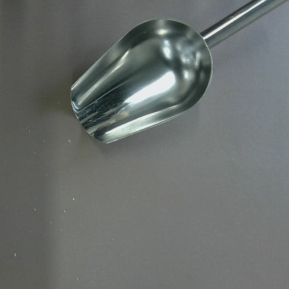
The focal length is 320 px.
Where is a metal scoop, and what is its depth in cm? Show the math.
Location: (145, 99)
Edges: (163, 20), (206, 87)
Size in pixels = √((206 − 163)² + (87 − 20)²) = 80 px
Actual size ≈ 8.0 cm
Distance from the camera = focal length × actual size / size in pixels = 320 × 8.0 / 80 = 32.0 cm
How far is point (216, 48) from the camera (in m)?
0.355
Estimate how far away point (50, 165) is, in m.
0.348
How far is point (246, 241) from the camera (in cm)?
35.5
